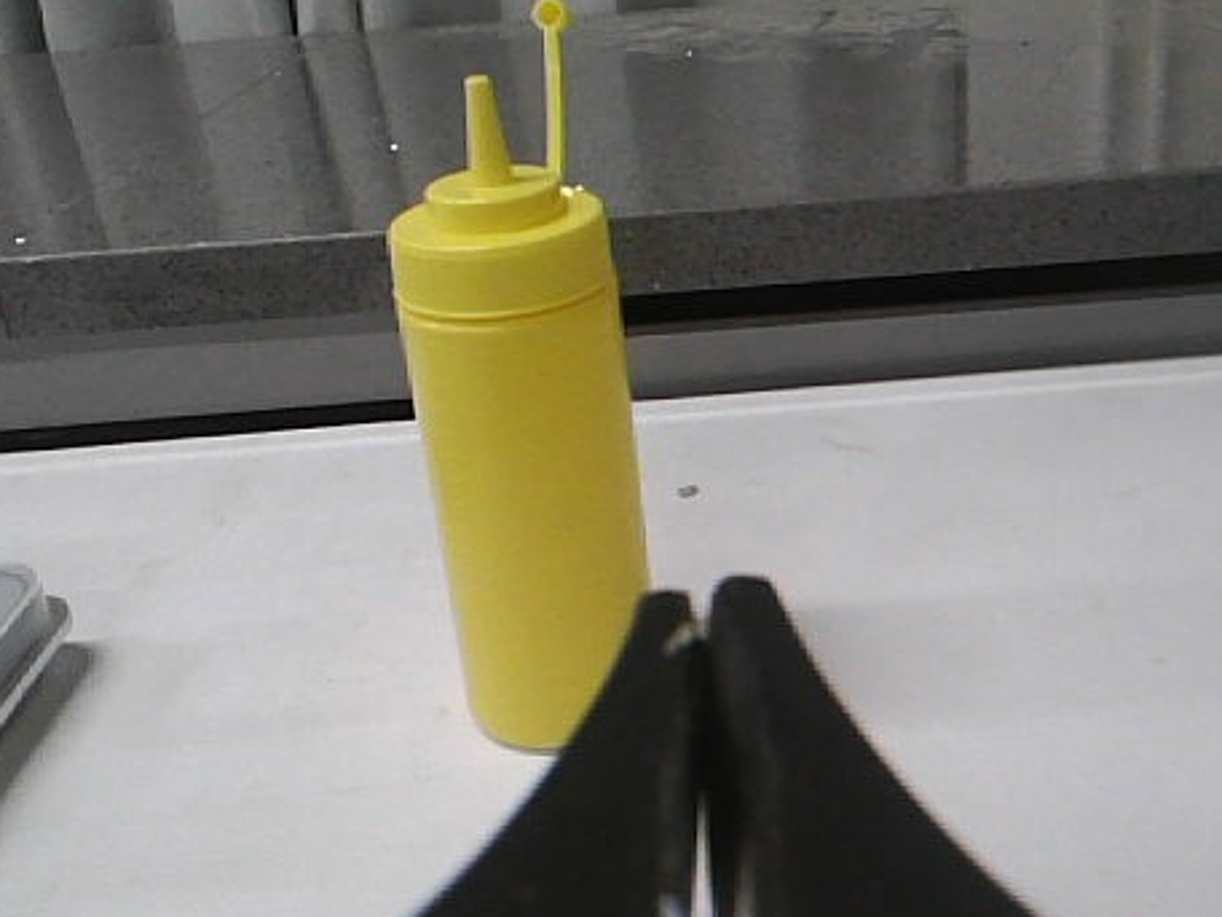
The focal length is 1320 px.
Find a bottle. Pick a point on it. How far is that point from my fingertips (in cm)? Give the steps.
Where the fingertips would meet: at (737, 685), depth ≈ 11.7 cm
Bottle: at (502, 261), depth ≈ 34.1 cm
Forward = object depth - fingertip depth = 34.1 - 11.7 = 22.4 cm
Right of the fingertips ≈ -5.5 cm
Down from the fingertips ≈ -4.8 cm
Total distance = √(forward² + right² + down²) = √(22.4² + (-5.5)² + (-4.8)²) = 23.6 cm
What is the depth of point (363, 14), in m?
1.135
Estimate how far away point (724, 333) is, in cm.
62.6
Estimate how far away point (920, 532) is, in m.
0.501
